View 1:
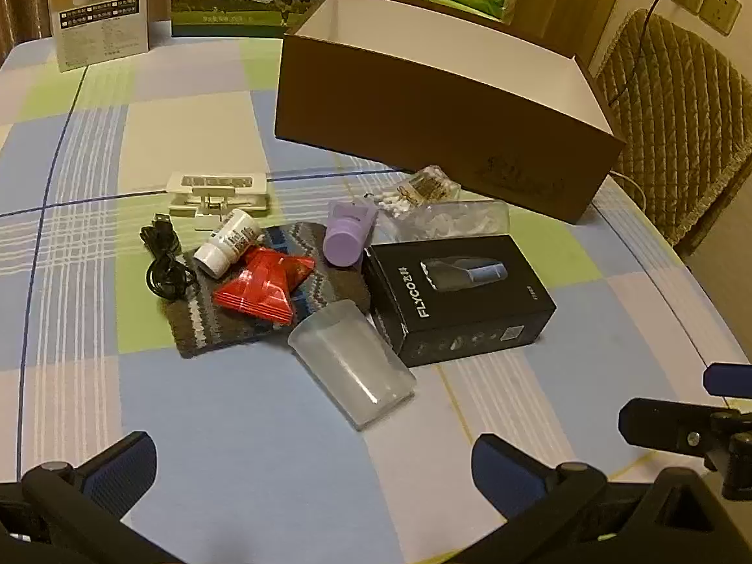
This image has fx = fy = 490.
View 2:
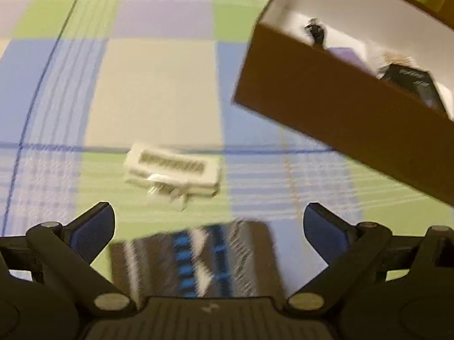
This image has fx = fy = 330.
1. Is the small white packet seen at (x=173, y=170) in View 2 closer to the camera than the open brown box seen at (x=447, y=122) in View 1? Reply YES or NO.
YES
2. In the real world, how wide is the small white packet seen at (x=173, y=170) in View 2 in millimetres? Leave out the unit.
42
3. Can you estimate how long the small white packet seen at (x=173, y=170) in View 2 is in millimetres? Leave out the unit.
89
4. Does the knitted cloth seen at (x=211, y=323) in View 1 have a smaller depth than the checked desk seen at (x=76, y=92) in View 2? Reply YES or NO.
YES
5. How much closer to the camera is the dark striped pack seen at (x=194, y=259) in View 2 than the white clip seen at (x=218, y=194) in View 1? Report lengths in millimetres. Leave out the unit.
118
